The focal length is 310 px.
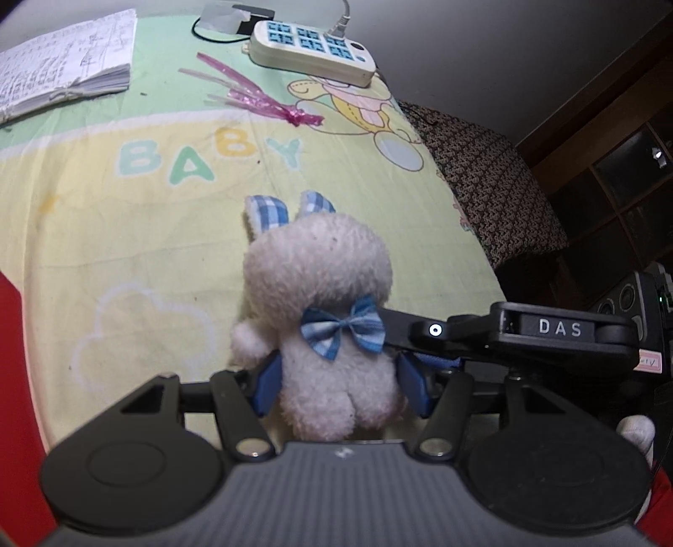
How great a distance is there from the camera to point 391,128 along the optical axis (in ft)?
1.183

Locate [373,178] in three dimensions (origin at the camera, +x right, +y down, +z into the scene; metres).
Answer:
(0.027, -0.102, 0.302)

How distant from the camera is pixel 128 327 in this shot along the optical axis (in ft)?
0.497

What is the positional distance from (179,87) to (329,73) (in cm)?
19.3

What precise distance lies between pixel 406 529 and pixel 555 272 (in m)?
1.455

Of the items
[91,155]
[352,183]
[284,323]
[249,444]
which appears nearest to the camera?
[249,444]

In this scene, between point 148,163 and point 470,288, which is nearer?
point 148,163

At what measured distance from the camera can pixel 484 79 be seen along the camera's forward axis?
0.681m

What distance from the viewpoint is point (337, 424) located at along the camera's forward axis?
130 mm

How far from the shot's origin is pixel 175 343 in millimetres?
162

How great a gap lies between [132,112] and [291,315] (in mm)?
251

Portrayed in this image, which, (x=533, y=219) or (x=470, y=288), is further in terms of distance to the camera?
(x=533, y=219)

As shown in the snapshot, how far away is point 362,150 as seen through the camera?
1.032ft

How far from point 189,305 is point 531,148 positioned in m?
1.342

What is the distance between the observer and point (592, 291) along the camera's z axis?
3.407 ft

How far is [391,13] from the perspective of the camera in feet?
1.419

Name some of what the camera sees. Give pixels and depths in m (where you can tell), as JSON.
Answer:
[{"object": "power strip", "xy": [313, 51], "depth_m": 0.314}, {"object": "baby-print cloth", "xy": [126, 236], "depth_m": 0.170}, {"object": "pink ribbon", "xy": [261, 95], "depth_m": 0.284}, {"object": "notebook", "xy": [63, 59]}]

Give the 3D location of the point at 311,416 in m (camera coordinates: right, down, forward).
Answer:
(-0.016, 0.061, 0.129)
